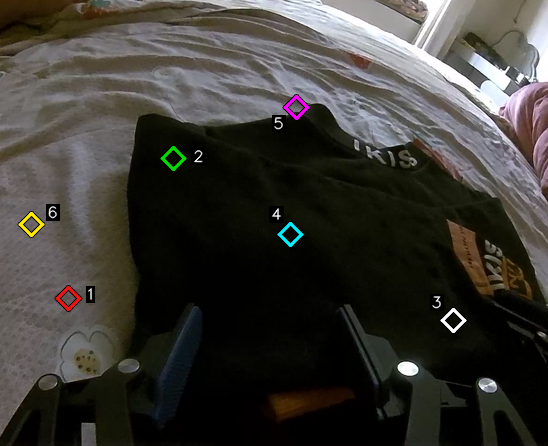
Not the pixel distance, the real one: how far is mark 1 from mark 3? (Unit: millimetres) 212
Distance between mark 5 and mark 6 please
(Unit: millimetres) 250
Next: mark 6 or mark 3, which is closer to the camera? mark 6
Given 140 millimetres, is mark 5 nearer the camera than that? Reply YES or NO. NO
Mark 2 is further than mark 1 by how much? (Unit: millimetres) 46
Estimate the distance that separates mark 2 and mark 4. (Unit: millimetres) 78
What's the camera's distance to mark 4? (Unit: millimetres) 144
